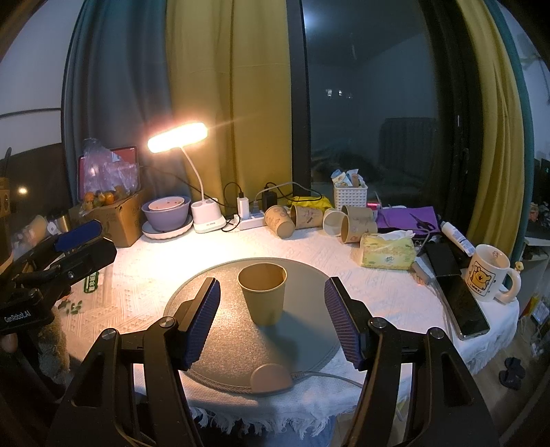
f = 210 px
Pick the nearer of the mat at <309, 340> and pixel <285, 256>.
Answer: The mat at <309, 340>.
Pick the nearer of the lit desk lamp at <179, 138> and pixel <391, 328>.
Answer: Pixel <391, 328>.
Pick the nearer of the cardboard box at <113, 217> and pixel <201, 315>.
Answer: Pixel <201, 315>.
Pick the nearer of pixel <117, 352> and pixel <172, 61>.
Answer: Pixel <117, 352>.
